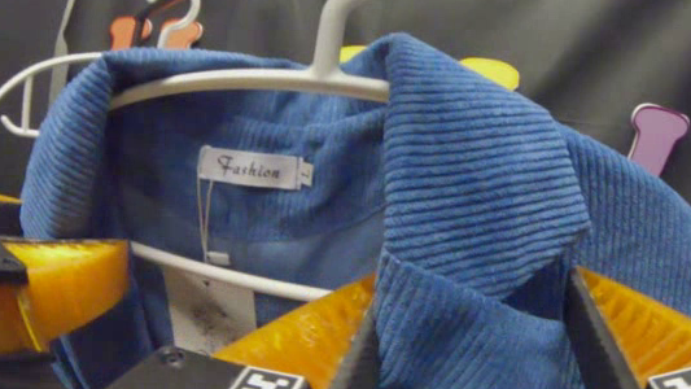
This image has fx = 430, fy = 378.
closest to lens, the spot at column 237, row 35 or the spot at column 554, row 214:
the spot at column 554, row 214
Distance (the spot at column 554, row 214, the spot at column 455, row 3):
66.4 cm
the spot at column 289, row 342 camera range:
11.0 cm
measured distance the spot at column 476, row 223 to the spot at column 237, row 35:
81.8 cm
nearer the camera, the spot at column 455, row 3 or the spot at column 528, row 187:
the spot at column 528, row 187
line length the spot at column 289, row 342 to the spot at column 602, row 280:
10.3 cm
